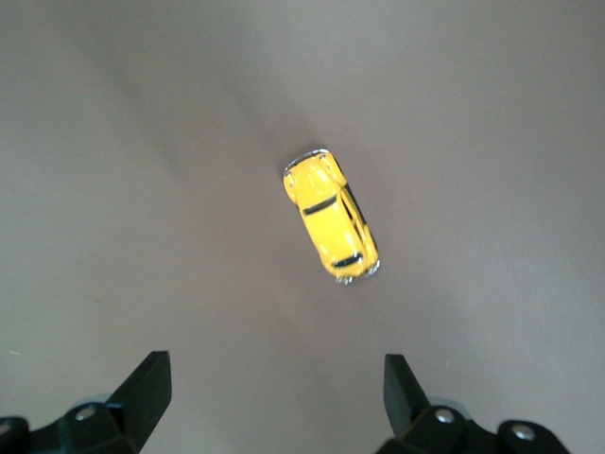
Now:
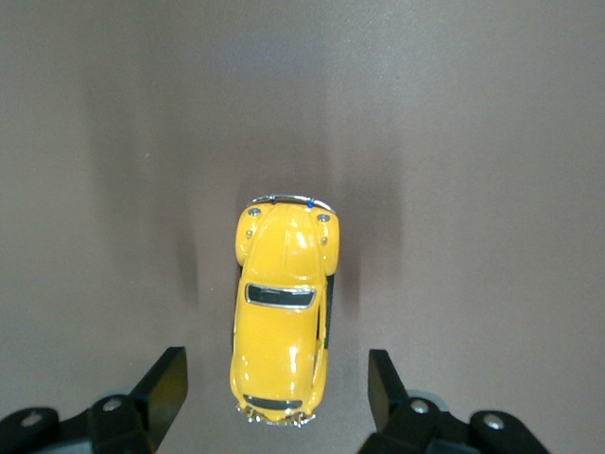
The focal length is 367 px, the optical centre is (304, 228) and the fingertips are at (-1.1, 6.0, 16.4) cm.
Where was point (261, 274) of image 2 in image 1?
[306, 201]
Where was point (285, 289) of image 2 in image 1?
[321, 202]
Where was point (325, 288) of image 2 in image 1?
[343, 192]
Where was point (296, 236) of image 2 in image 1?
[314, 174]
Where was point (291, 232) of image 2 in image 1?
[310, 173]
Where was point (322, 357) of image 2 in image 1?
[362, 227]
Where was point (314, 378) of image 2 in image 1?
[363, 239]
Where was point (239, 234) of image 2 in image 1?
[287, 189]
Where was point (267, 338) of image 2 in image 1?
[325, 228]
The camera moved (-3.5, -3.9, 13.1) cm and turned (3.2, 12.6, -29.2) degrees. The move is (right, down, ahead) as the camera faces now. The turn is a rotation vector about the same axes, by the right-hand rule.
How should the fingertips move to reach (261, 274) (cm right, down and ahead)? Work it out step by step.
Match in image 1: (306, 201)
Lens distortion: small
Without the rotation = (306, 201) rotated by (-3.2, -12.6, 29.2) degrees = (236, 204)
Disparity in y = 204 - 274 = -70 px
Pixels from centre = 204 - 228 = -24 px
Depth = (focal length · move down - pixels from centre · move ahead) / disparity = (367 · (-3.9) - (-24) · 13.1) / (-70) = (-1431.3 - (-314.4)) / (-70) = -1116.9 / (-70) = 16.0 cm
Right of the camera = (x - centre x) · depth / focal length = (261 - 304) · 16.0 / 367 = -1.9 cm
Down from the camera = (y - centre y) · depth / focal length = (274 - 228) · 16.0 / 367 = 2.0 cm
Offset = (right, down, depth) - fingertips = (-1.9, 2.0, 16.0) - (-1.1, 6.0, 16.4) = (-0.8, -4.0, -0.4) cm
Is that point where the fingertips would close? no
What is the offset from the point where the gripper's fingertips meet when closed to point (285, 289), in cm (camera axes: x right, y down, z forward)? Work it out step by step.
Match in image 1: (321, 202)
Lens distortion: small
Without the rotation = (321, 202) rotated by (-3.2, -12.6, 29.2) degrees = (249, 213)
Disparity in y = 213 - 289 = -76 px
Pixels from centre = 213 - 228 = -15 px
Depth = (focal length · move down - pixels from centre · move ahead) / disparity = (367 · (-3.9) - (-15) · 13.1) / (-76) = (-1431.3 - (-196.5)) / (-76) = -1234.8 / (-76) = 16.2 cm
Right of the camera = (x - centre x) · depth / focal length = (285 - 304) · 16.2 / 367 = -0.8 cm
Down from the camera = (y - centre y) · depth / focal length = (289 - 228) · 16.2 / 367 = 2.7 cm
Offset = (right, down, depth) - fingertips = (-0.8, 2.7, 16.2) - (-1.1, 6.0, 16.4) = (0.3, -3.3, -0.2) cm
Is that point where the fingertips would close? no
